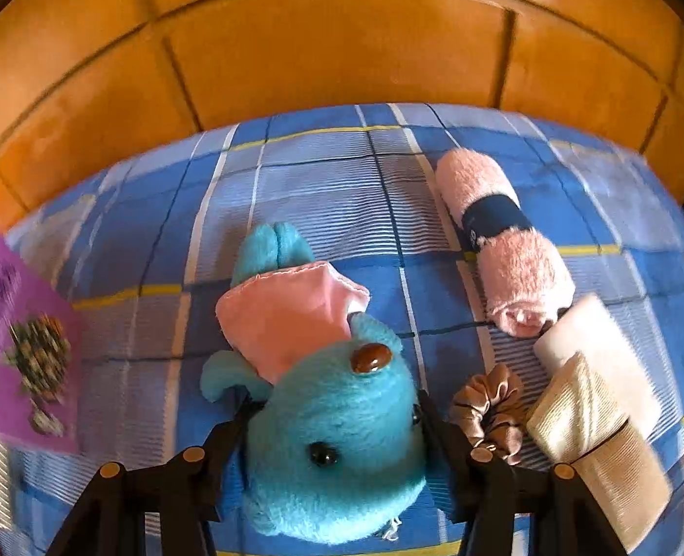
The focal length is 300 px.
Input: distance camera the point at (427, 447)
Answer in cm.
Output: 8.5
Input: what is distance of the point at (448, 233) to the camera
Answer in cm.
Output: 19.3
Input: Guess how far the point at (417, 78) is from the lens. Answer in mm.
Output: 297
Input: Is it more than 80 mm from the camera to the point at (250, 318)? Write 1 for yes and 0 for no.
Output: 1
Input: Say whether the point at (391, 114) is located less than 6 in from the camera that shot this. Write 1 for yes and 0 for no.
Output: 0
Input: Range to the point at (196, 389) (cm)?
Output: 14.2
